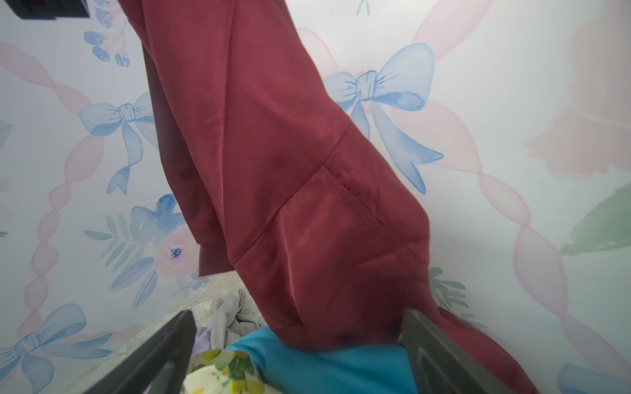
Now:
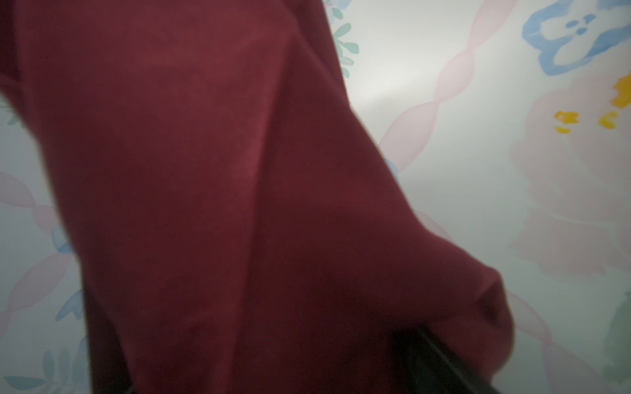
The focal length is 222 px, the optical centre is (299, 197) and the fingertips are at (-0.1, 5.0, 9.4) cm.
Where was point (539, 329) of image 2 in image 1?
[522, 215]
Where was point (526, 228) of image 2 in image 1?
[550, 129]
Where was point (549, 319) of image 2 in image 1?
[534, 209]
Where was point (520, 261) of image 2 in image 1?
[531, 161]
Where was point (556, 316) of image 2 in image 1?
[541, 206]
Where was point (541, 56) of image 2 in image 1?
out of view
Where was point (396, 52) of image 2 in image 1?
out of view
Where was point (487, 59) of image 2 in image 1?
out of view
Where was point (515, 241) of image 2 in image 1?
[533, 141]
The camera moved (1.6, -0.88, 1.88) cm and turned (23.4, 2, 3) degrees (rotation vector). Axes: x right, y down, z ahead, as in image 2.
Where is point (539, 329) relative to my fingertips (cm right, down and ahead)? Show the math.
Match in image 1: (522, 215)
Lens distortion: small, but non-square pixels can throw off triangulation
Depth by eye ≈ 18.4 cm
Right of the camera ≈ 20.0 cm
Down from the camera ≈ 10.3 cm
From the fingertips = (right, down, depth) − fingertips = (20.0, 10.3, 18.4) − (-0.1, 5.0, 9.4) = (20.1, 5.3, 9.0) cm
Would closing now pinch that exact spot? no
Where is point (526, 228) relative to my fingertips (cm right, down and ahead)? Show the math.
Match in image 1: (550, 129)
Lens distortion: small, but non-square pixels can throw off triangulation
Depth by eye ≈ 18.3 cm
Right of the camera ≈ 18.9 cm
Down from the camera ≈ 2.4 cm
From the fingertips = (right, down, depth) − fingertips = (18.9, 2.4, 18.3) − (-0.1, 5.0, 9.4) = (19.0, -2.6, 8.9) cm
Would closing now pinch that exact spot? no
